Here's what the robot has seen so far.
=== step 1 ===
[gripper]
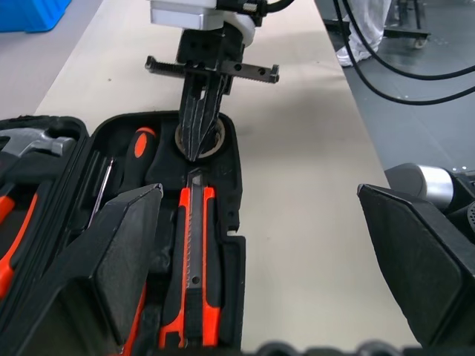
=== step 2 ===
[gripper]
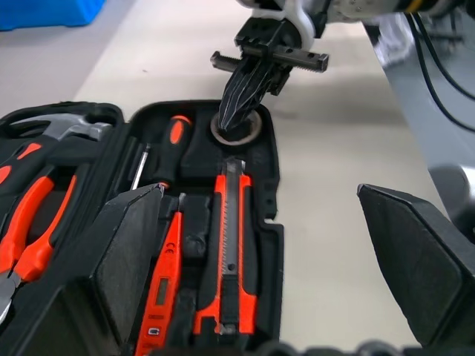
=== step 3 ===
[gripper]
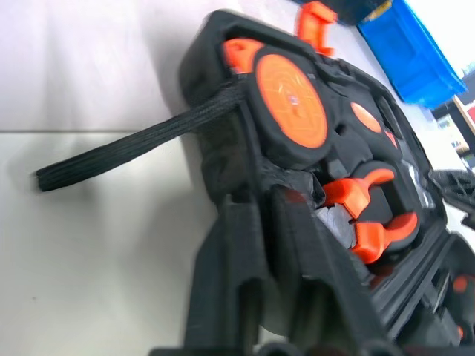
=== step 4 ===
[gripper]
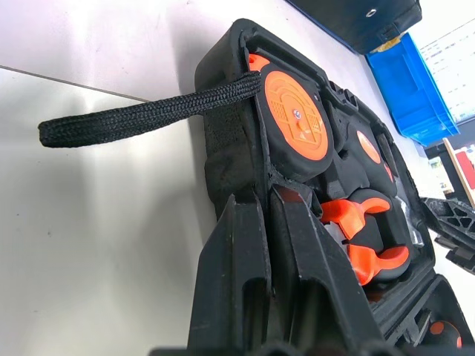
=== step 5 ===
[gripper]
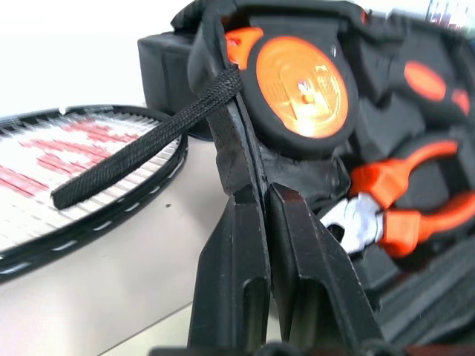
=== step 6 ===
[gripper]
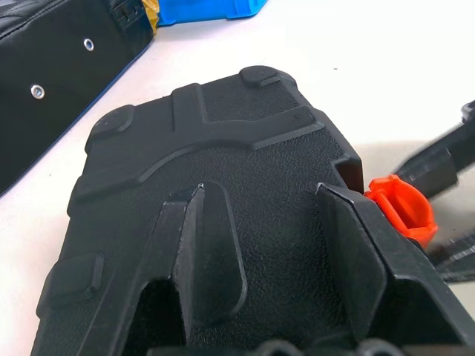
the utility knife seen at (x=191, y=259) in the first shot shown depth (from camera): 20.8 centimetres.
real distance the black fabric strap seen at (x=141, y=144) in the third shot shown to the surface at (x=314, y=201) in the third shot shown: 7.5 centimetres.
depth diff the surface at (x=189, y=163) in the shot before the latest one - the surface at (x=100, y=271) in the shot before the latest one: 11.3 centimetres.
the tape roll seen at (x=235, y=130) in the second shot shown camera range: 26.9 centimetres.
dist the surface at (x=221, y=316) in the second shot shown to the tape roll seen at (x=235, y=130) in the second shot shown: 15.9 centimetres.
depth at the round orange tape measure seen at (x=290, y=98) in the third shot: 12.8 centimetres.
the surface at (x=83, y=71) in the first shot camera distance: 39.4 centimetres.
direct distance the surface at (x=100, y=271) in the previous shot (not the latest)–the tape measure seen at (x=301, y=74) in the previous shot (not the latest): 15.7 centimetres.
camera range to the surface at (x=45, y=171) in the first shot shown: 25.8 centimetres.
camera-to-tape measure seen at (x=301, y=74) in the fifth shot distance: 11.8 centimetres.
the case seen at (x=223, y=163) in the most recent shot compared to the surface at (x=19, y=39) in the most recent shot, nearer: The case seen at (x=223, y=163) in the most recent shot.
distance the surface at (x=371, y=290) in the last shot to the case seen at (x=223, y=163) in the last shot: 7.4 centimetres.
